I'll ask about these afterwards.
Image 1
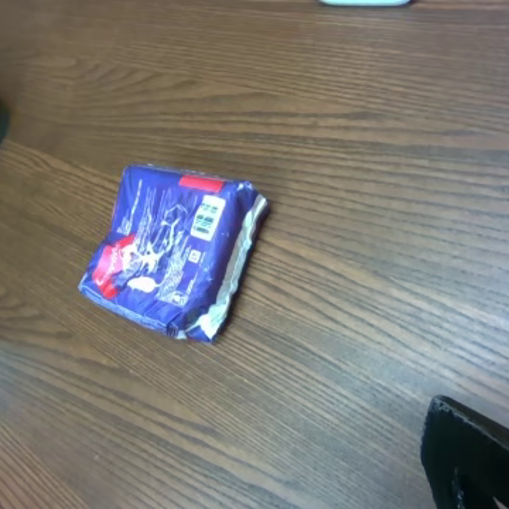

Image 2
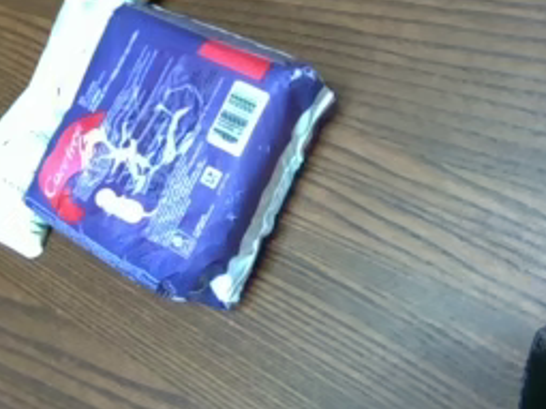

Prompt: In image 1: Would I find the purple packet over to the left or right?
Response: Left.

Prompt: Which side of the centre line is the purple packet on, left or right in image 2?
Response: Left.

